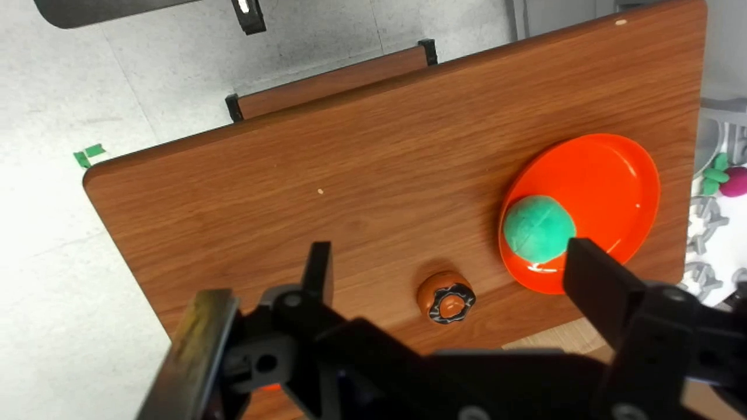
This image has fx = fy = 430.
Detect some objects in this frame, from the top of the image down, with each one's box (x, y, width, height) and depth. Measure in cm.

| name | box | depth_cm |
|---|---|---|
| orange oval plate | [498, 134, 163, 160] | 47.5 |
| green ball | [503, 195, 73, 69] | 41.8 |
| brown toy donut | [417, 271, 59, 53] | 46.4 |

